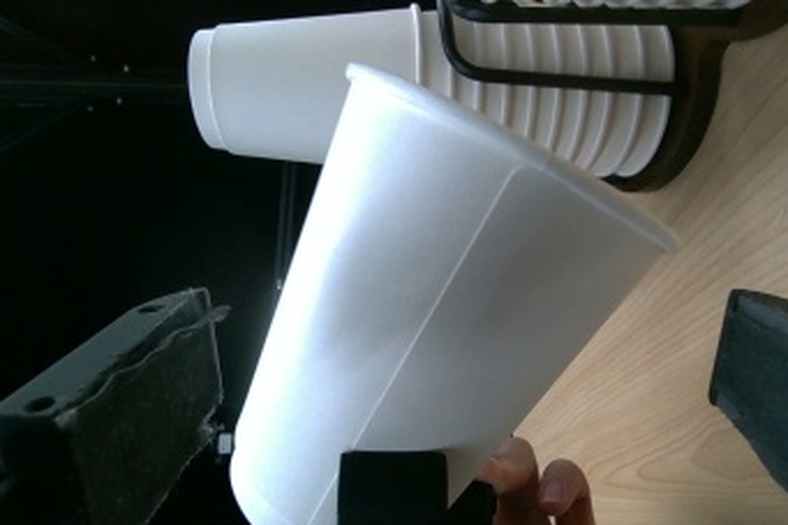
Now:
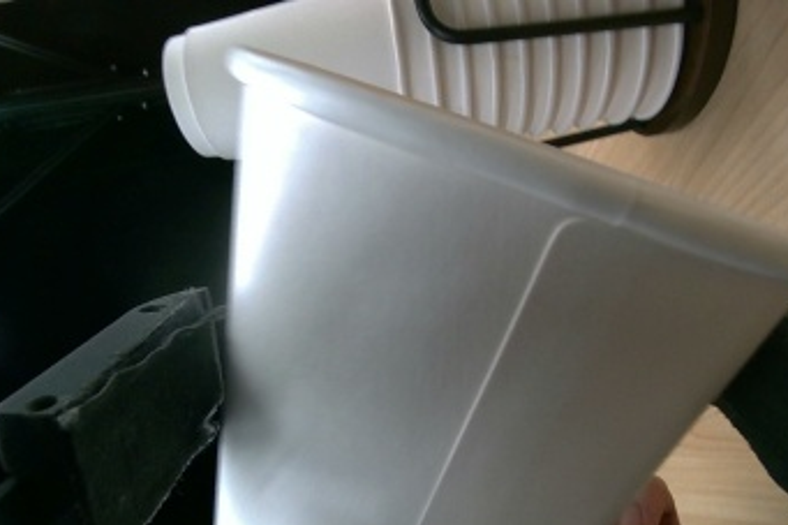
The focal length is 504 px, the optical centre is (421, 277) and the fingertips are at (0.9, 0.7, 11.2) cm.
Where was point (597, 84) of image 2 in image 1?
[591, 136]
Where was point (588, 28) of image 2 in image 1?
[590, 86]
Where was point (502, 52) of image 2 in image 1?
[513, 93]
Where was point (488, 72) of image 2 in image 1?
[498, 109]
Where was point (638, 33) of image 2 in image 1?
[633, 98]
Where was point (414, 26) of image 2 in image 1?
[438, 56]
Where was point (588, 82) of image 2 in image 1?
[584, 133]
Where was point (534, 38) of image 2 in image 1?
[543, 86]
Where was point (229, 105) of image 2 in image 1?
[248, 102]
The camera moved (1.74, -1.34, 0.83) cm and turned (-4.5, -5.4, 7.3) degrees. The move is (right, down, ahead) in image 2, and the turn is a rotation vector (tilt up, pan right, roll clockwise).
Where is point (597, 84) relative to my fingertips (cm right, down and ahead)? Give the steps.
Same point in image 1: (591, 136)
Lens distortion: small
Without the rotation = (591, 136) rotated by (4.5, 5.4, -7.3) degrees = (628, 61)
Shift in x = 628 - 597 = 31 px
Pixels from centre = 628 - 421 = 207 px
Depth = (focal length * move right - pixels from centre * move ahead) / shift = (504 * 1.74 - 207 * 0.83) / 31 = (876.96 - 171.81) / 31 = 705.15 / 31 = 22.7 cm
Right of the camera = (x - centre x) * depth / focal length = (597 - 421) * 22.7 / 504 = 7.9 cm
Down from the camera = (y - centre y) * depth / focal length = (84 - 277) * 22.7 / 504 = -8.7 cm
Offset = (right, down, depth) - fingertips = (7.9, -8.7, 22.7) - (0.9, 0.7, 11.2) = (7.0, -9.4, 11.5) cm
Is that point where the fingertips would close? no
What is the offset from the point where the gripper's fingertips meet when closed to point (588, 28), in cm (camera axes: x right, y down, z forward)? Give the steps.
Same point in image 1: (590, 86)
Lens distortion: small
Without the rotation = (590, 86) rotated by (4.5, 5.4, -7.3) degrees = (621, 7)
Shift in x = 621 - 588 = 33 px
Pixels from centre = 621 - 421 = 200 px
Depth = (focal length * move right - pixels from centre * move ahead) / shift = (504 * 1.74 - 200 * 0.83) / 33 = (876.96 - 166) / 33 = 710.96 / 33 = 21.5 cm
Right of the camera = (x - centre x) * depth / focal length = (588 - 421) * 21.5 / 504 = 7.1 cm
Down from the camera = (y - centre y) * depth / focal length = (28 - 277) * 21.5 / 504 = -10.6 cm
Offset = (right, down, depth) - fingertips = (7.1, -10.6, 21.5) - (0.9, 0.7, 11.2) = (6.2, -11.3, 10.3) cm
Is that point where the fingertips would close? no
